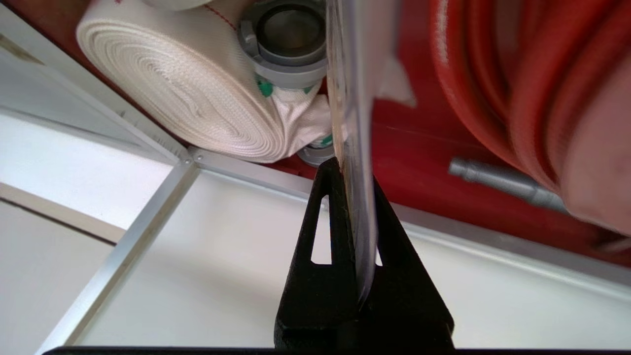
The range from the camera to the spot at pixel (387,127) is 21.9 inches.
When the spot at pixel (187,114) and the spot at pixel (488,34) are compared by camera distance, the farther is the spot at pixel (187,114).
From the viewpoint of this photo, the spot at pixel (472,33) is 8.3 inches away.
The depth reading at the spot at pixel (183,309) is 17.5 inches.
